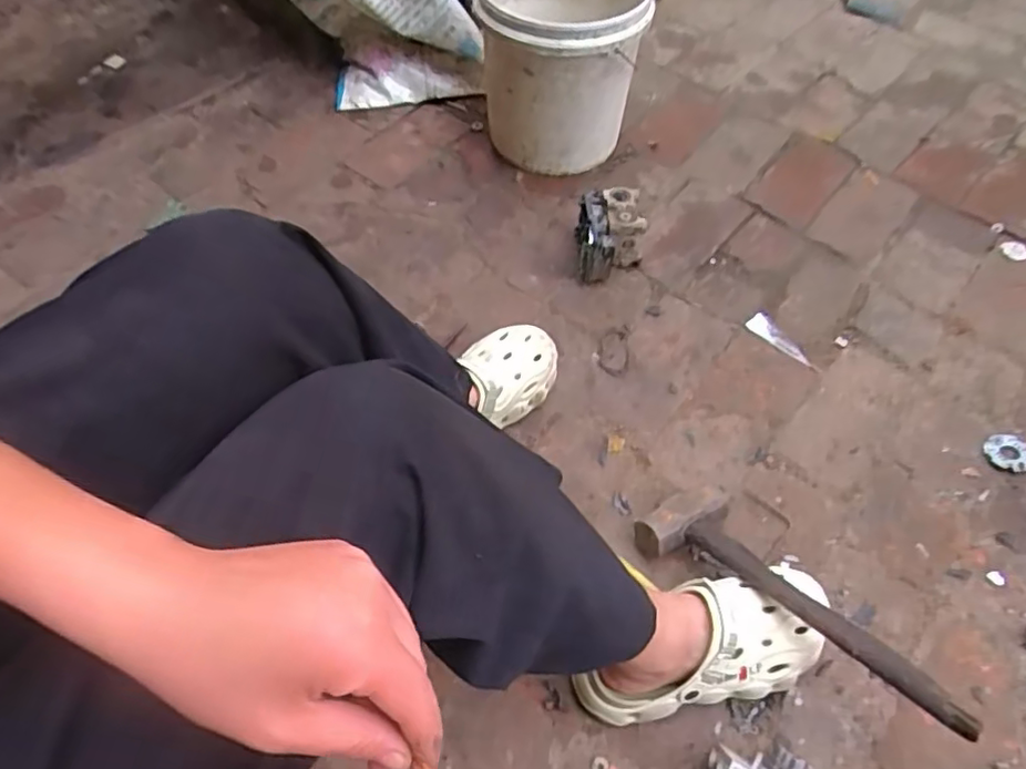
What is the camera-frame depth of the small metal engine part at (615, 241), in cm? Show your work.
Edge pixels: (602, 189), (602, 281)
Actual span across the line of sight ≈ 13.5 cm
Span in the image = 281 - 189 = 92 px
Focal length ≈ 660 px
Depth = focal length * actual span / span in the image = 660 * 13.5 / 92 = 96.8 cm
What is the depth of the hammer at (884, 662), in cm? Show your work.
Edge pixels: (633, 523), (981, 723)
Actual span across the line of sight ≈ 38.9 cm
Span in the image = sqrt((981 - 633)^2 + (723 - 523)^2) = 401 px
Depth = focal length * actual span / span in the image = 660 * 38.9 / 401 = 64.0 cm
